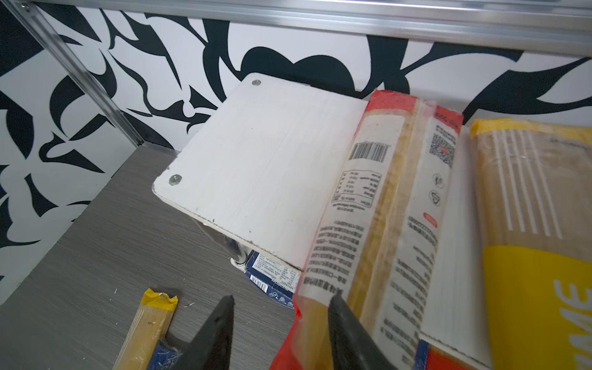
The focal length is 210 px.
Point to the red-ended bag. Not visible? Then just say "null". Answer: x=377, y=198
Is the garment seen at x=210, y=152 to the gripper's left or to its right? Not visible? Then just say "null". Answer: null
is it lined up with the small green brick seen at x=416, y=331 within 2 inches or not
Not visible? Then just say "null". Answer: null
